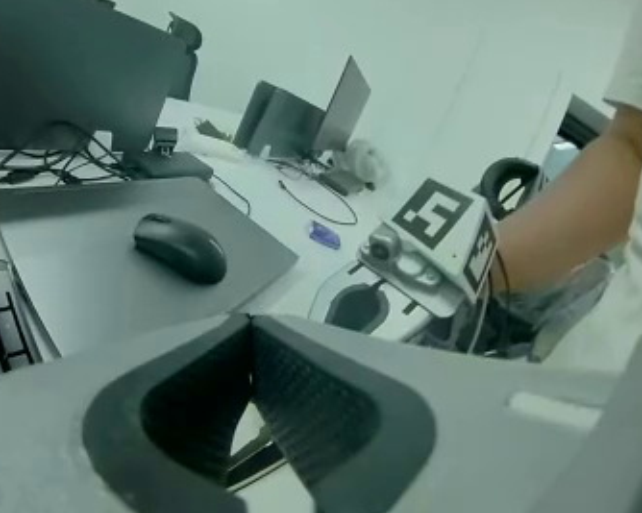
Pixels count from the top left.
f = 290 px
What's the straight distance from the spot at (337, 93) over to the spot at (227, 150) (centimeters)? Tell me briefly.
About 46.4 centimeters apart.
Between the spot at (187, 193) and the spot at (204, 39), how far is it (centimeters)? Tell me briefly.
roughly 219.1 centimeters
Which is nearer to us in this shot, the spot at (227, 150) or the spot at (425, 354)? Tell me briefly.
The spot at (425, 354) is in front.
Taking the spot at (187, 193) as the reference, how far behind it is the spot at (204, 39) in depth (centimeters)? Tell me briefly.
Roughly 131.1 centimeters farther from the camera.
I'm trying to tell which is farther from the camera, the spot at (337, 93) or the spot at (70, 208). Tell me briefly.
The farther one is the spot at (337, 93).
